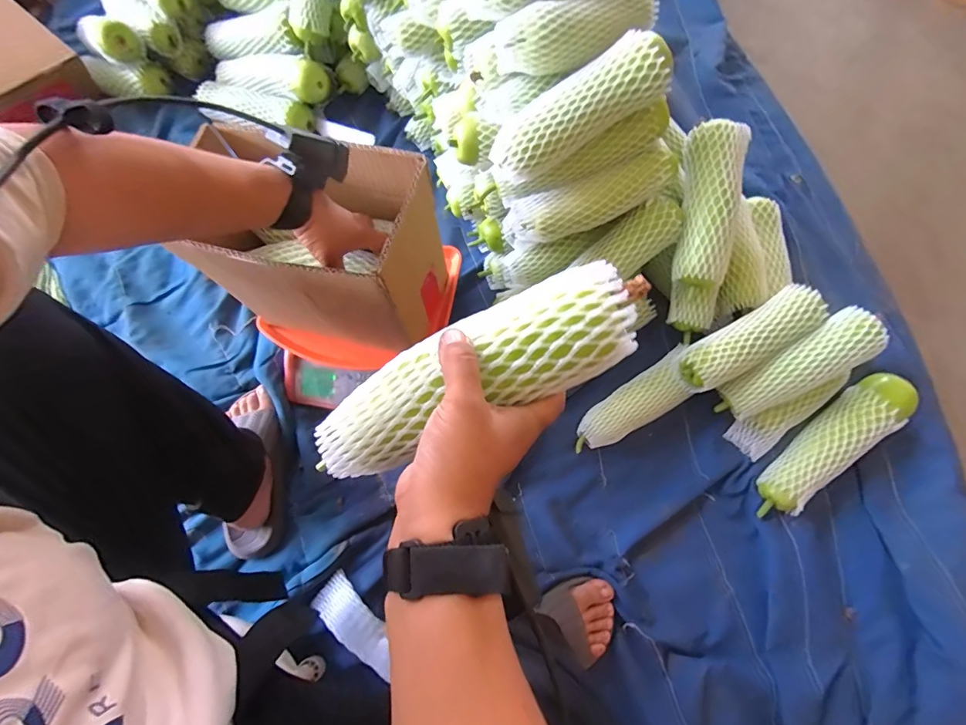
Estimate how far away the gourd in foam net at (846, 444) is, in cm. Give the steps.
Edge pixels: (756, 514), (912, 384)
Physical size ≈ 29.8 cm
Apparent size = √((912 - 756)² + (514 - 384)²) = 203 px
Focal length ≈ 450 px
Distance = focal length · physical size / apparent size = 450 · 29.8 / 203 = 66.1 cm
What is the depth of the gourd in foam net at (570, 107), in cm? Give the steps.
Edge pixels: (496, 174), (670, 49)
Physical size ≈ 26.6 cm
Apparent size = √((670 - 496)² + (174 - 49)²) = 214 px
Distance = focal length · physical size / apparent size = 450 · 26.6 / 214 = 55.9 cm
